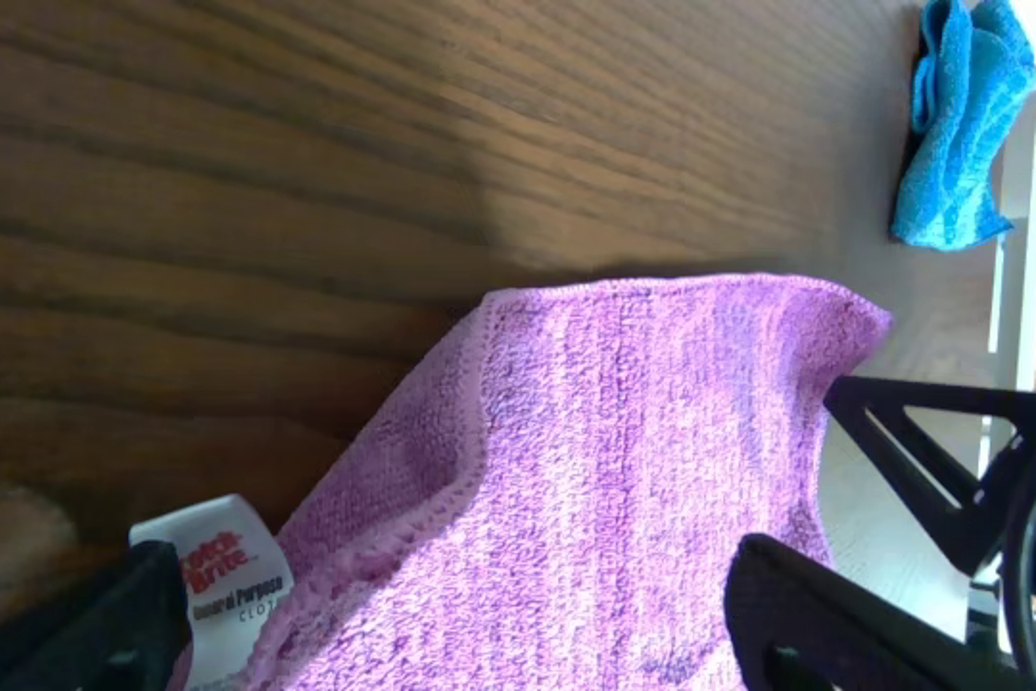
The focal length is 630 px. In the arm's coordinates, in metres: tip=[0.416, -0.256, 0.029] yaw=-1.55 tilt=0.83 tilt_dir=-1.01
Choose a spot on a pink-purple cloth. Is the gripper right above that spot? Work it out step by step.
Pink-purple cloth: pixel (518, 528)
Going straight down, the gripper lands at: (332, 518)
Offset right in the image ≈ 0.056 m
Offset up in the image ≈ -0.015 m
Image right, in the arm's axes = (cos(yaw), sin(yaw)) = (cos(-1.55), sin(-1.55)) = (0.021, -1.000)
Image up, in the arm's axes = (-sin(yaw), cos(yaw)) = (1.000, 0.021)
Move = offset right · image right + offset up · image up = 0.056 · (0.021, -1.000) + (-0.015) · (1.000, 0.021) = (-0.014, -0.056) m
Goal = tip + move = (0.416, -0.256) + (-0.014, -0.056) = (0.402, -0.312) m
Distance to move = √((-0.014)² + (-0.056)²) = 0.058 m
Lined up (within 0.02 m)? 0.058 ≥ 0.02, so no
